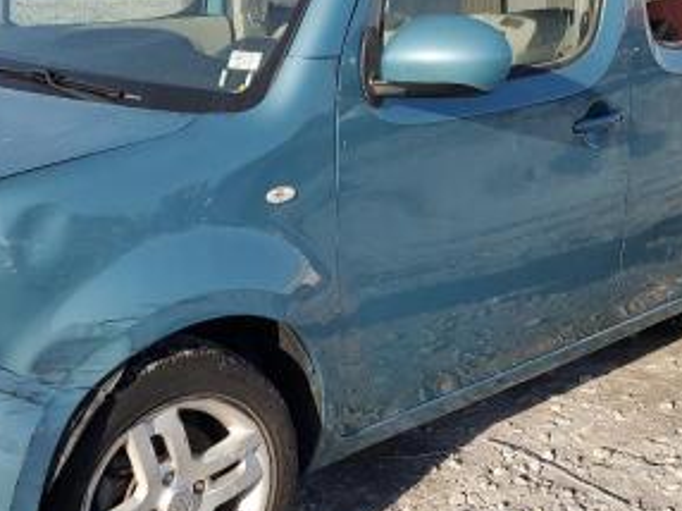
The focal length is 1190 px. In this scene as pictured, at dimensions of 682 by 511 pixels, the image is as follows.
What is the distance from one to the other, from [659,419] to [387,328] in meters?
1.65

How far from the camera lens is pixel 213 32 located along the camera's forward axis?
3.05 meters

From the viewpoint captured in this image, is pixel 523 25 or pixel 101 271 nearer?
pixel 101 271

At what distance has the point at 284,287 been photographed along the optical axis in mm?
2768

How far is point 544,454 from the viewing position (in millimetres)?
4007

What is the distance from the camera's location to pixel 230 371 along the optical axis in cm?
274

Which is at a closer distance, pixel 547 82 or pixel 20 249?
pixel 20 249

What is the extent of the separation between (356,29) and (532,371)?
4.44ft

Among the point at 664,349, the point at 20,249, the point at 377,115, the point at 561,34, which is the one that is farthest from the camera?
the point at 664,349

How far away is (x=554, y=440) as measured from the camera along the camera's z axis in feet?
13.5

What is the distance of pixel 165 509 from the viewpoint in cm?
275

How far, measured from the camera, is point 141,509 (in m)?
2.71

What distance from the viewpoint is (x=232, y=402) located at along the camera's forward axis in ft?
9.13

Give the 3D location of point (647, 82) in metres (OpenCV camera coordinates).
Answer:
(0.96, -0.55, 3.86)

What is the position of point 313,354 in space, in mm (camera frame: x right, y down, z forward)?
(-69, 242, 2915)

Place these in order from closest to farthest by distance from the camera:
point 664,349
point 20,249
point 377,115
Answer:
1. point 20,249
2. point 377,115
3. point 664,349

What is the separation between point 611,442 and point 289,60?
78.6 inches

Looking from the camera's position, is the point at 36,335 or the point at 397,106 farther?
the point at 397,106

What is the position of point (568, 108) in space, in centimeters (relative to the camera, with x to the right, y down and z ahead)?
(65, -43, 353)

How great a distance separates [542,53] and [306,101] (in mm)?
996

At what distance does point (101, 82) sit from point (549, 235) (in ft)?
4.60

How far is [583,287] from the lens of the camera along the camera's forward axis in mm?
3800

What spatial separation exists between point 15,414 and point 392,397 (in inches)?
46.9
